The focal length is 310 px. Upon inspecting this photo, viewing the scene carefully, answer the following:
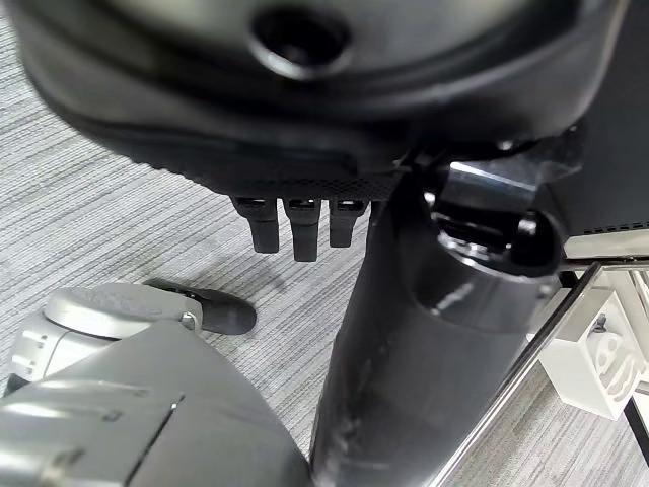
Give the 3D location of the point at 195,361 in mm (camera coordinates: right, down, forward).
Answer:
(-90, 66, 192)

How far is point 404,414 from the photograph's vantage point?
0.217ft

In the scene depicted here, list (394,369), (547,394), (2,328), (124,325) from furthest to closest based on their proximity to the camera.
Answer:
(547,394) → (2,328) → (124,325) → (394,369)

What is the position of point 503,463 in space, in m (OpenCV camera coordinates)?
(0.431, 0.548, 0.811)

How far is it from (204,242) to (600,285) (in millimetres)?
939

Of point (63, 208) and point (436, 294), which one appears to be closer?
point (436, 294)

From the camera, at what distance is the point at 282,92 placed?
5.0cm

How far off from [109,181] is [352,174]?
588 mm

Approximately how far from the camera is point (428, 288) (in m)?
0.06

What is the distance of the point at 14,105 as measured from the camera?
459 millimetres

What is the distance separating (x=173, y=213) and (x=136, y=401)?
1.513 ft

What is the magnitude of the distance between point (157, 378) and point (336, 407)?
131 millimetres

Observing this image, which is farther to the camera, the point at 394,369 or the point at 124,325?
the point at 124,325

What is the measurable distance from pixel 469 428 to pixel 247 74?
0.08 metres

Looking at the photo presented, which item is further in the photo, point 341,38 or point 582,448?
point 582,448

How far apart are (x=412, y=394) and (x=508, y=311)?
2.6cm

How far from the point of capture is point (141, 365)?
0.18m

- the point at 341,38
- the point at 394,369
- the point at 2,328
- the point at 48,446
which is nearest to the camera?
the point at 341,38

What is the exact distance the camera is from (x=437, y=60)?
44 mm

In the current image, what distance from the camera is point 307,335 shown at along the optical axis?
0.62 metres

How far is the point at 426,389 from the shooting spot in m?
0.06

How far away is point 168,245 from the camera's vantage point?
533mm

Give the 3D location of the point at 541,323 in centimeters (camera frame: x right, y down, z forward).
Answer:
(51.1, 17.2, 78.4)
